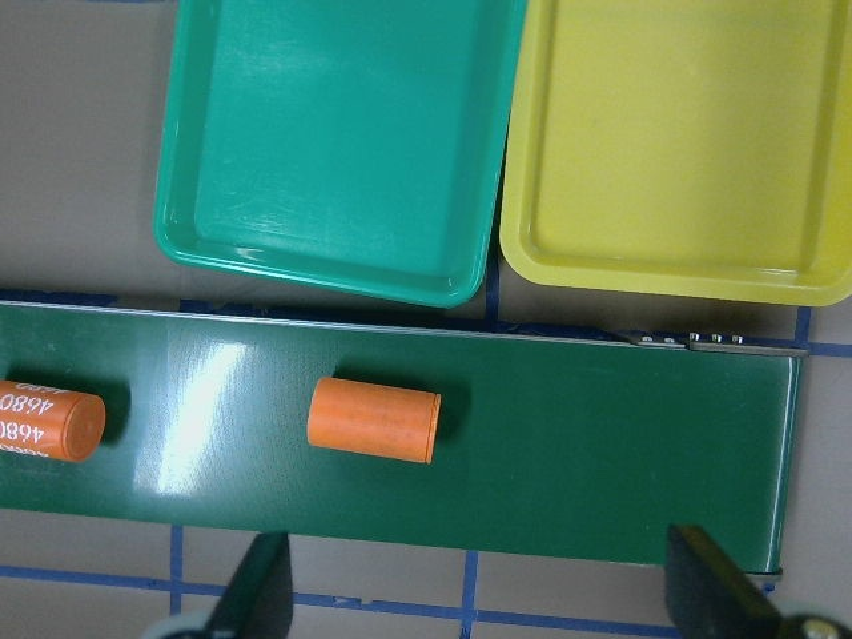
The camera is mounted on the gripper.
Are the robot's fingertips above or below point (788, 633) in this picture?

In the picture, the robot's fingertips are above point (788, 633).

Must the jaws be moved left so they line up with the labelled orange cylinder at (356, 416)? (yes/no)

Yes

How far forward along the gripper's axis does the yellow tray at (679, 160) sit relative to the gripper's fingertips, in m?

Around 0.318 m forward.

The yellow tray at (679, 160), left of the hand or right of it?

Easy: right.

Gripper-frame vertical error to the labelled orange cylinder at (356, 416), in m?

Shift 0.032 m down.

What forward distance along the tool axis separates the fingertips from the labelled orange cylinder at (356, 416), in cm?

Roughly 24.0 cm.

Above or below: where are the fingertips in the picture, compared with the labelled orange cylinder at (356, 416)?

In the picture, the fingertips are below the labelled orange cylinder at (356, 416).

